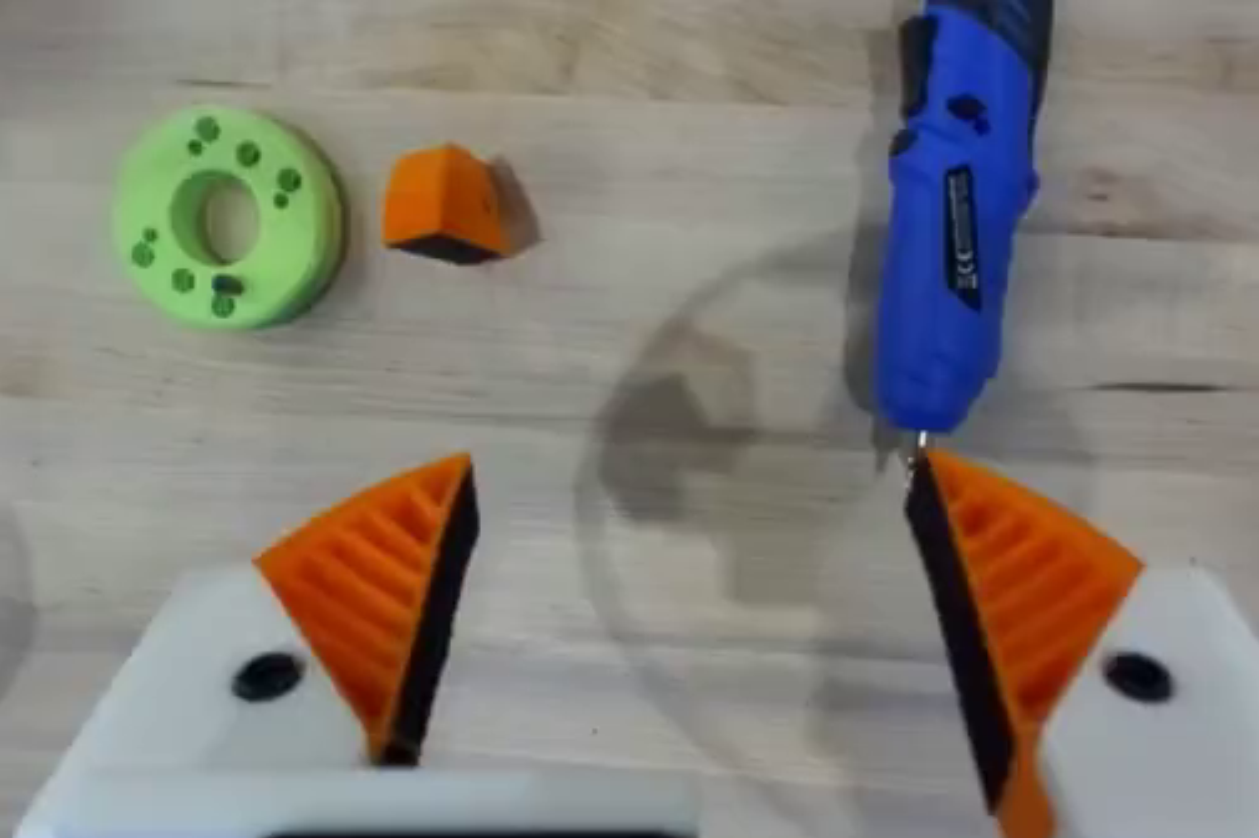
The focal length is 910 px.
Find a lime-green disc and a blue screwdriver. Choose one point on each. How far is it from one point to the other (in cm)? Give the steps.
Lime-green disc: at (217, 145), depth ≈ 35.9 cm
Blue screwdriver: at (976, 41), depth ≈ 32.0 cm
Offset in the image plane ≈ 28.8 cm
Depth offset = 35.9 - 32.0 = 3.9 cm
Straight-line distance = √(offset in the image plane² + depth offset²) = √(28.8² + 3.9²) = 29.1 cm
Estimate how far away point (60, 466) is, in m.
0.401
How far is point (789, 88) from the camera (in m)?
0.362
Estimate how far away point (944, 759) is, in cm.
38.7
